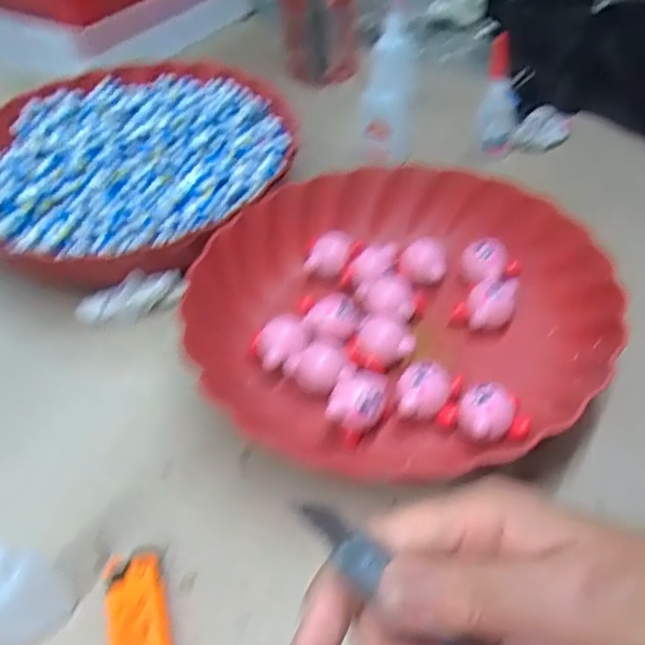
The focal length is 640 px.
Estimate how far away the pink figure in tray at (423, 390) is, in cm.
34.7
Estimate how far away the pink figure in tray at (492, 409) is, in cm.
33.8
